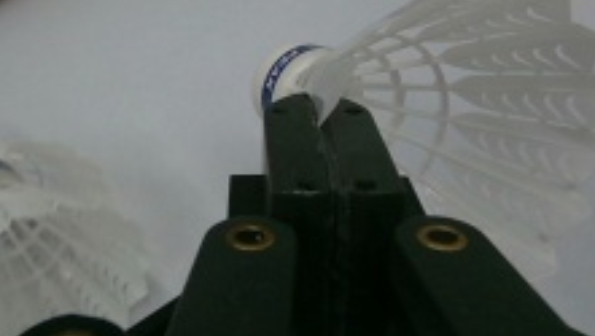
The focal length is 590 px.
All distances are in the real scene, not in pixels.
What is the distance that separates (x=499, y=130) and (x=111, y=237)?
0.129 m

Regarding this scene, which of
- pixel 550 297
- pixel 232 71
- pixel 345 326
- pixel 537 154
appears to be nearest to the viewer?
pixel 345 326

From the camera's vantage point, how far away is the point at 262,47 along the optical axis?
0.787 feet

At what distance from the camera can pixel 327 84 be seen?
11.6 centimetres

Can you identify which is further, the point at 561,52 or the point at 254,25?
the point at 254,25

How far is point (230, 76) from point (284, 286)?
0.578 feet

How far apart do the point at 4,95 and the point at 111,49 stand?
50 millimetres

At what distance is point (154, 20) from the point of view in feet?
0.845

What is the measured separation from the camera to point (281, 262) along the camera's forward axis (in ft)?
0.231

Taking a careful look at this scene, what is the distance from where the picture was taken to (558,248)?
0.180 metres

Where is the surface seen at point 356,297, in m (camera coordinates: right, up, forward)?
(0.008, -0.017, 0.082)

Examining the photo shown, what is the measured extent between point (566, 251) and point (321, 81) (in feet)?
0.339

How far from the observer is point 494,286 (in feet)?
0.218

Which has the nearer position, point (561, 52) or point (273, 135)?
point (273, 135)

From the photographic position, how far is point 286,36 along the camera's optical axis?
24.1 centimetres

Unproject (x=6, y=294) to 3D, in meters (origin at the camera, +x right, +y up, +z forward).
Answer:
(-0.091, -0.040, 0.183)

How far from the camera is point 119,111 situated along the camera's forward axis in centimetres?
23.1

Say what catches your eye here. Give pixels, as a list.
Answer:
- skirt (445, 90)
